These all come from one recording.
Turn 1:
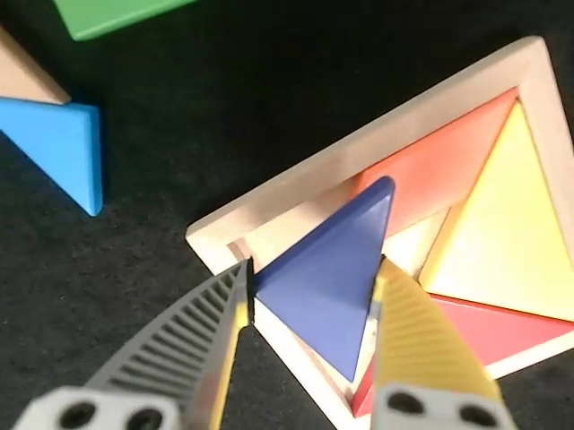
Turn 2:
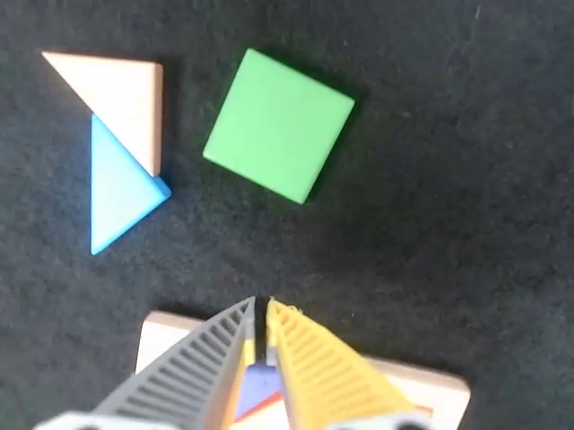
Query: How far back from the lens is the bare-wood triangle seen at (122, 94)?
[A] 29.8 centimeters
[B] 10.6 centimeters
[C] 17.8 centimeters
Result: [B]
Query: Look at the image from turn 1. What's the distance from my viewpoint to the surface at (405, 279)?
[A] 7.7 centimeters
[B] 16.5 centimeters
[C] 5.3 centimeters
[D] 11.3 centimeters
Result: [D]
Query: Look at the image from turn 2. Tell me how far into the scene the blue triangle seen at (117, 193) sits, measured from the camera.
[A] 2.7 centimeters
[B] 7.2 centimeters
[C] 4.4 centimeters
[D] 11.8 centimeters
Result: [D]
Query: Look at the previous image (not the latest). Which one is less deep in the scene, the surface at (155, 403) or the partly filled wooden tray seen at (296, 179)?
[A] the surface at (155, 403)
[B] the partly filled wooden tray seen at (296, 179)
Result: [A]
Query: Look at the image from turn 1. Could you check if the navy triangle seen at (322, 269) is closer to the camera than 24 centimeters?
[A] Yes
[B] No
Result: [A]
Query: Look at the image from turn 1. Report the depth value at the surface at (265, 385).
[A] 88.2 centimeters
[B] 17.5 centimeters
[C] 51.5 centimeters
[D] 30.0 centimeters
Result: [B]
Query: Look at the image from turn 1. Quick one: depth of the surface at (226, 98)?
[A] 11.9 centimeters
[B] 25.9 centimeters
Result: [A]
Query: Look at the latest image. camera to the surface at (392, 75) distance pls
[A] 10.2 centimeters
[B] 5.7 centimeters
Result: [A]
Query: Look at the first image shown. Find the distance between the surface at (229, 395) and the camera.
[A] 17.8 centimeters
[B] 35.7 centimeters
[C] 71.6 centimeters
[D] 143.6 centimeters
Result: [A]
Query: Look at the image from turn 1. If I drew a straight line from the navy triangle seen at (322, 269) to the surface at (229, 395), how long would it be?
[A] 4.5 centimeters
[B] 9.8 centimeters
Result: [B]
